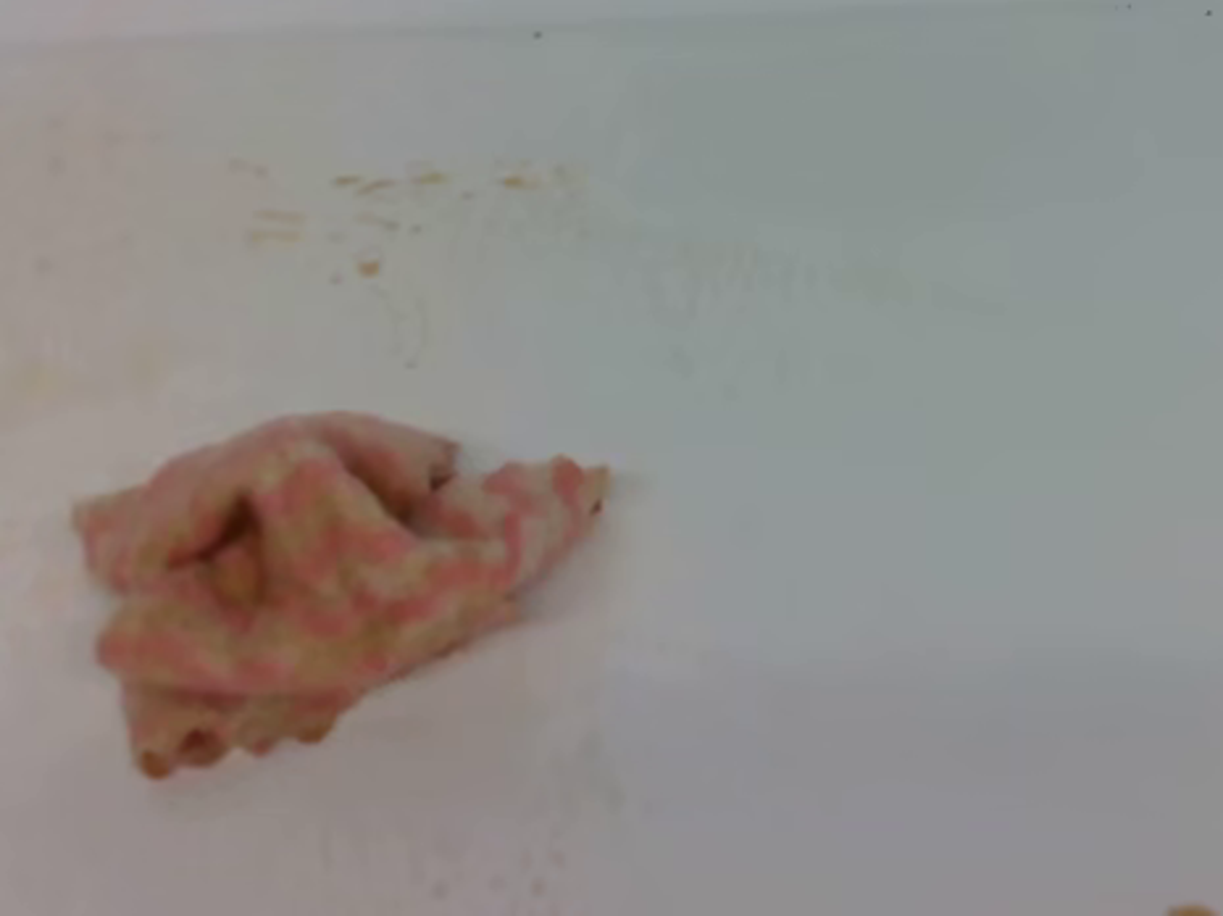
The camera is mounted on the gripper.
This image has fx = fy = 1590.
Tell me if the rag is wider than 4cm. Answer yes or no.
Yes

Roughly how long would you say the rag is in cm?
11.1

